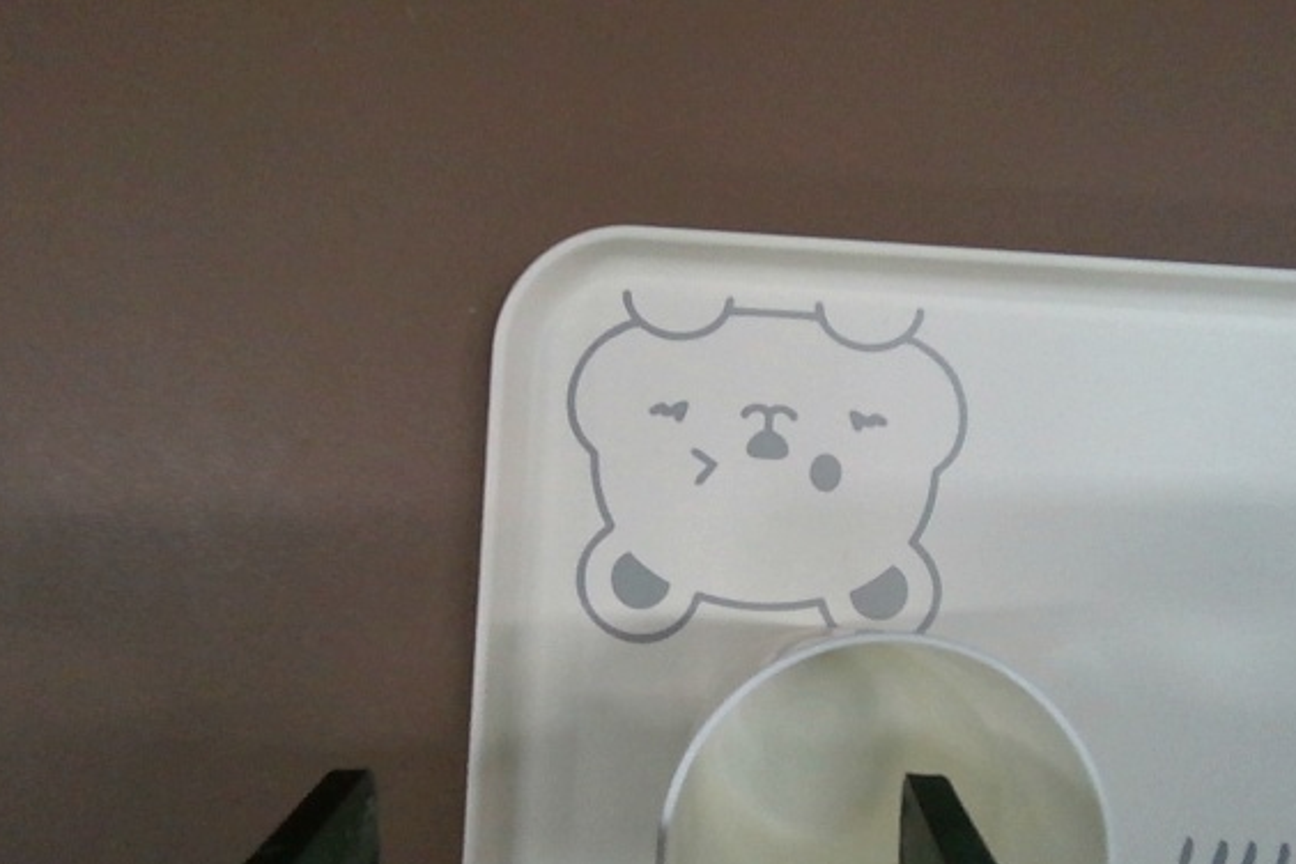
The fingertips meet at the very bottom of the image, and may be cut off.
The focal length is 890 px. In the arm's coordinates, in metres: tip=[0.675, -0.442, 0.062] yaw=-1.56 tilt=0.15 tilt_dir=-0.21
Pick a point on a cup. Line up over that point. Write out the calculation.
Cup: pixel (775, 842)
Going straight down, the gripper lands at: (646, 743)
Gap right in the picture ≈ 0.032 m
Gap up in the picture ≈ -0.025 m
Picture right, in the arm's axes = (cos(yaw), sin(yaw)) = (cos(-1.56), sin(-1.56)) = (0.011, -1.000)
Picture up, in the arm's axes = (-sin(yaw), cos(yaw)) = (1.000, 0.011)
Move = gap right × picture right + gap up × picture up = 0.032 × (0.011, -1.000) + (-0.025) × (1.000, 0.011) = (-0.025, -0.032) m
Target = tip + move = (0.675, -0.442) + (-0.025, -0.032) = (0.650, -0.474) m
Distance to move = √((-0.025)² + (-0.032)²) = 0.041 m
Lined up already (within 0.02 m)? 0.041 ≥ 0.02, so no
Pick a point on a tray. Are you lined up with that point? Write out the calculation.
Tray: pixel (1124, 476)
Going straight down, the gripper lands at: (646, 743)
Gap right in the picture ≈ 0.127 m
Gap up in the picture ≈ 0.067 m
Picture right, in the arm's axes = (cos(yaw), sin(yaw)) = (cos(-1.56), sin(-1.56)) = (0.011, -1.000)
Picture up, in the arm's axes = (-sin(yaw), cos(yaw)) = (1.000, 0.011)
Move = gap right × picture right + gap up × picture up = 0.127 × (0.011, -1.000) + 0.067 × (1.000, 0.011) = (0.068, -0.126) m
Target = tip + move = (0.675, -0.442) + (0.068, -0.126) = (0.743, -0.568) m
Distance to move = √(0.068² + (-0.126)²) = 0.143 m
Lined up (within 0.02 m)? 0.143 ≥ 0.02, so no
